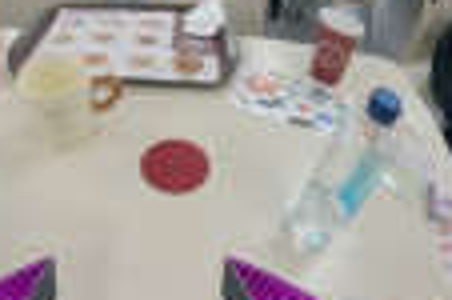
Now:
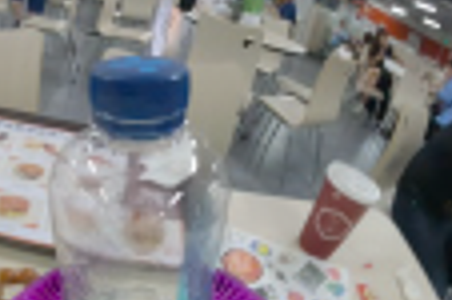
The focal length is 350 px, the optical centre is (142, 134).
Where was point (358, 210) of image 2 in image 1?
[346, 42]
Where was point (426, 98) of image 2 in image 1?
out of view
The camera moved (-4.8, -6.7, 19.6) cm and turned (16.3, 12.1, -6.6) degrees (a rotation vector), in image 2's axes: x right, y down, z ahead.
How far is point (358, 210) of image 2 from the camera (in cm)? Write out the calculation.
Same point in image 1: (346, 42)
Lens distortion: too large to triangulate
Estimated depth ≈ 38.7 cm
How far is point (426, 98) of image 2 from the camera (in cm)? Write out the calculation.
Same point in image 1: out of view, so can't triangulate
Estimated depth ≈ 299.6 cm
